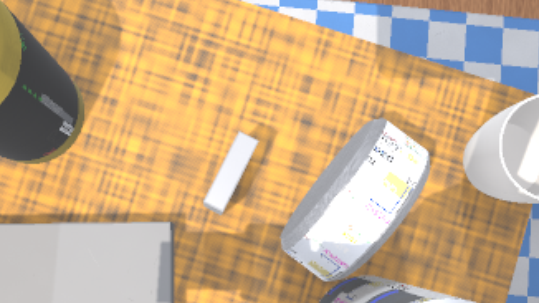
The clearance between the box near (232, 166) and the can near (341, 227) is 3 cm.
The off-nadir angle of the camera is 10 degrees.
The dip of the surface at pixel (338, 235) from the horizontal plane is 35 degrees.
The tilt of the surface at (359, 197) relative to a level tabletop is 8 degrees.
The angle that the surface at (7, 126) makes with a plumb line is 0 degrees.
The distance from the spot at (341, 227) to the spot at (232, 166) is 6 cm.
